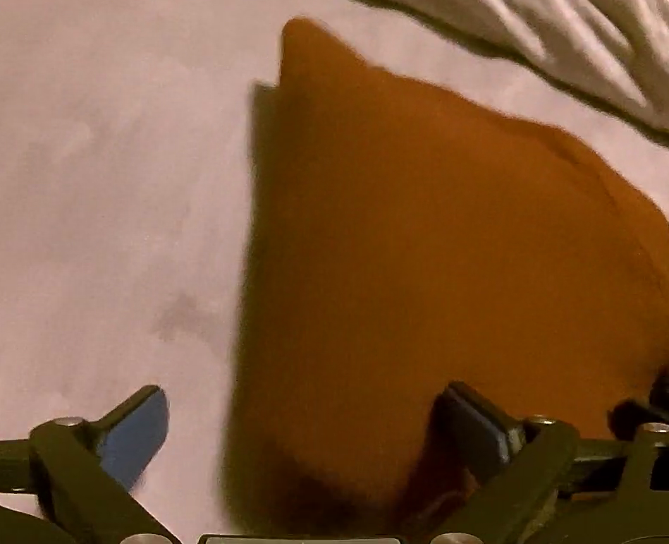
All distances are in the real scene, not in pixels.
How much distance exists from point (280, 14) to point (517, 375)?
1.044 feet

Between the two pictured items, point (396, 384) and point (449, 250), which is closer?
point (396, 384)

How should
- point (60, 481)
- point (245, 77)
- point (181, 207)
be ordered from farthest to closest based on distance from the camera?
point (245, 77) > point (181, 207) > point (60, 481)

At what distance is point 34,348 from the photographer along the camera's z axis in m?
0.17

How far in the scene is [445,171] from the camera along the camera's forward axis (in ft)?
0.70

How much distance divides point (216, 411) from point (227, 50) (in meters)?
0.23

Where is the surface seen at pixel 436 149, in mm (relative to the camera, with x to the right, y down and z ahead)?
(44, -52, 219)

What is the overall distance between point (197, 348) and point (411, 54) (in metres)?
0.30

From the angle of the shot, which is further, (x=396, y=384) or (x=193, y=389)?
(x=193, y=389)

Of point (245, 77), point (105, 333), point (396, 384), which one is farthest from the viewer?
point (245, 77)

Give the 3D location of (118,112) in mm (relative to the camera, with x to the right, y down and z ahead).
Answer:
(-112, -83, 249)

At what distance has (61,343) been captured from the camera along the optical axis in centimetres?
17.3

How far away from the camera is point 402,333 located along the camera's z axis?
6.49 inches

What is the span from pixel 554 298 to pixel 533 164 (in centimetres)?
8.4

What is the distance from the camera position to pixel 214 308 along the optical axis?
0.679ft

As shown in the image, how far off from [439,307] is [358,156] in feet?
0.23

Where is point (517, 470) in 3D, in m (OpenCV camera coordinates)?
(0.032, 0.034, 0.084)

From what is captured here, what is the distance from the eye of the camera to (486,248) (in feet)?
0.64

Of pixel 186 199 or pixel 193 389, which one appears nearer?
pixel 193 389

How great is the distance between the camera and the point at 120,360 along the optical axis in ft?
0.59

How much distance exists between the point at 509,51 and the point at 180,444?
0.45 metres

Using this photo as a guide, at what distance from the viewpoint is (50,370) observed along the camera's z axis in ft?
0.54

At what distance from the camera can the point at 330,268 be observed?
0.17 meters
